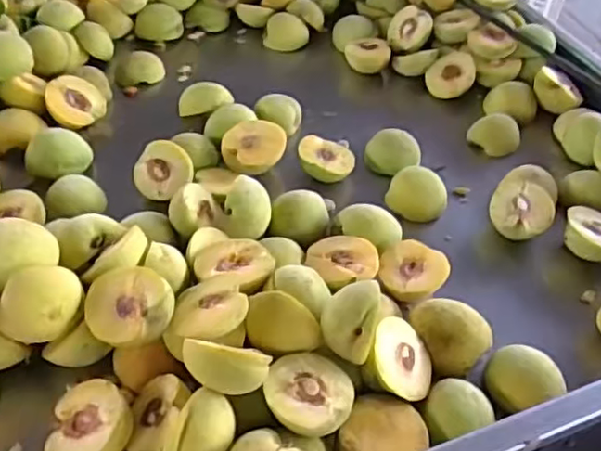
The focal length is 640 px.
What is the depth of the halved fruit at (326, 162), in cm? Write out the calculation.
Opposite edges: (298, 158), (355, 158)
True size ≈ 5.8 cm
Size in the image = 355 − 298 = 57 px
Distance = focal length × true size / size in the image = 640 × 5.8 / 57 = 65.1 cm
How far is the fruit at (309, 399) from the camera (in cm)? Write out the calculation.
Opposite edges: (263, 394), (355, 395)
True size ≈ 6.3 cm
Size in the image = √((355 − 263)² + (395 − 394)²) = 92 px
Distance = focal length × true size / size in the image = 640 × 6.3 / 92 = 43.8 cm
